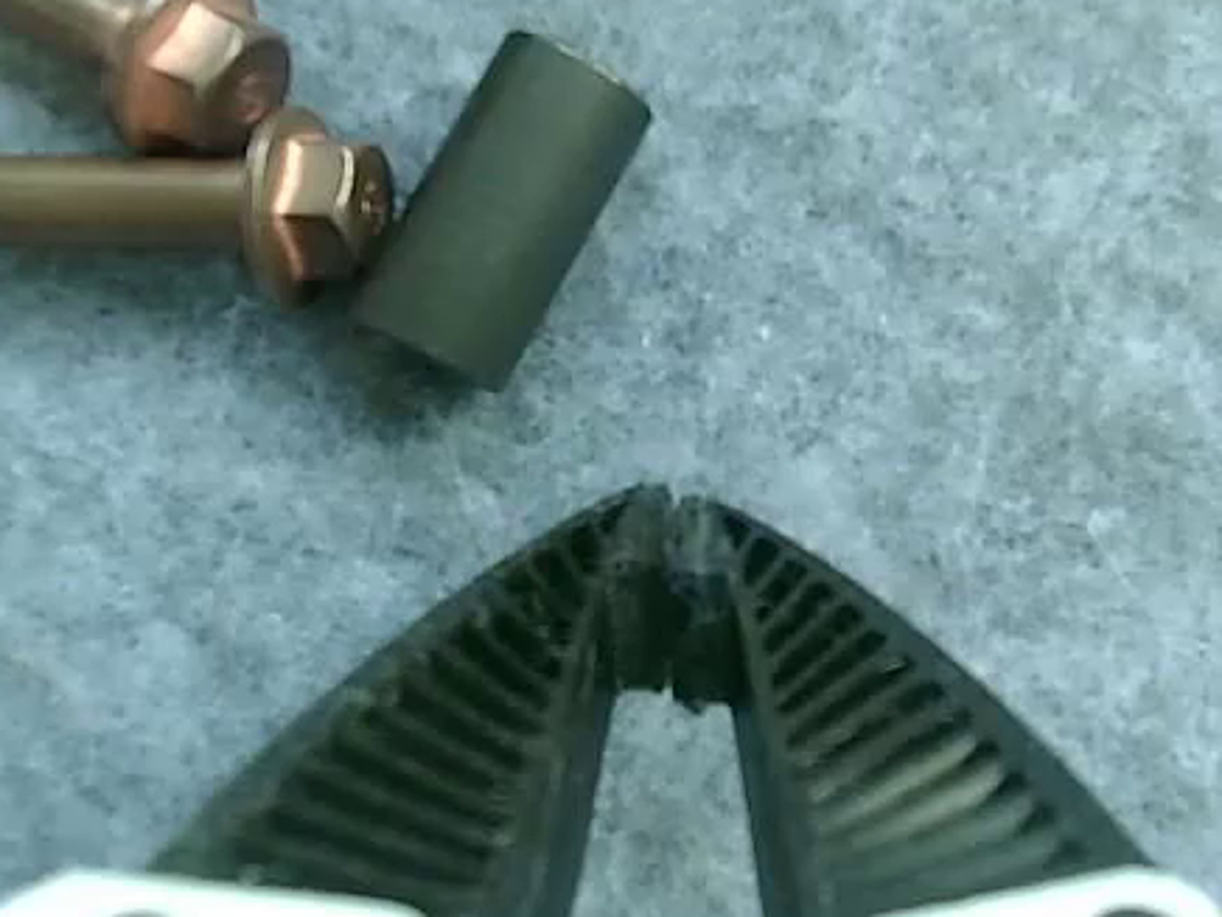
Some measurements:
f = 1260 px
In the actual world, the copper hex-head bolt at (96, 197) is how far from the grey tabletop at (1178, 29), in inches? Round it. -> 5
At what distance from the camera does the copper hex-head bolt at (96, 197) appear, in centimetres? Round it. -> 13
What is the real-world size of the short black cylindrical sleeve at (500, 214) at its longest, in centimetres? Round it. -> 3
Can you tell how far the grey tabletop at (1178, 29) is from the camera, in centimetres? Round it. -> 14
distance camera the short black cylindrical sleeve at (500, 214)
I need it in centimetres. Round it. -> 12
